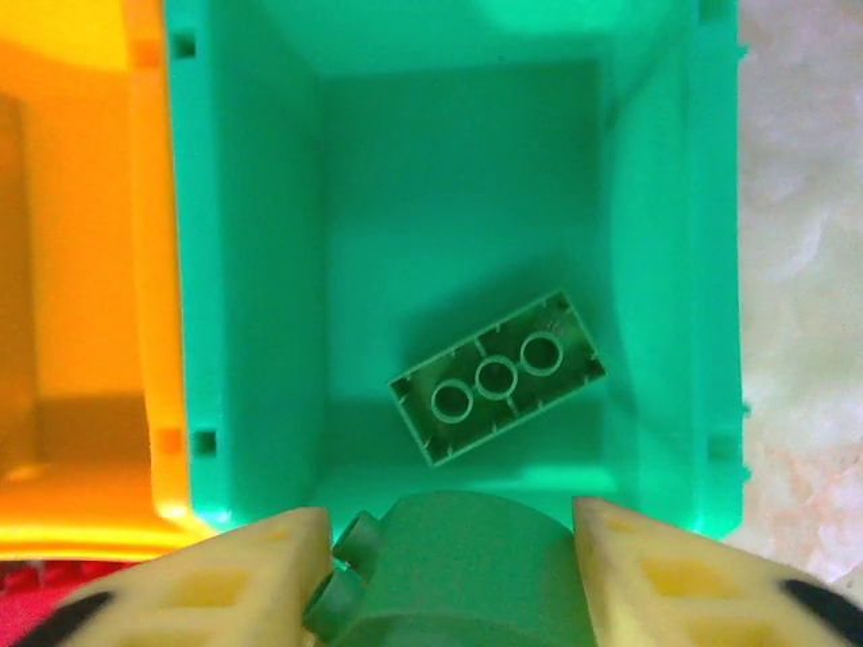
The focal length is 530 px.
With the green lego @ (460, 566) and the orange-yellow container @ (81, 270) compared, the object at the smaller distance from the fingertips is the green lego.
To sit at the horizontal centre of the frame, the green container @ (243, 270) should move right.
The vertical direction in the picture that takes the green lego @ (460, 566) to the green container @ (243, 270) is up.
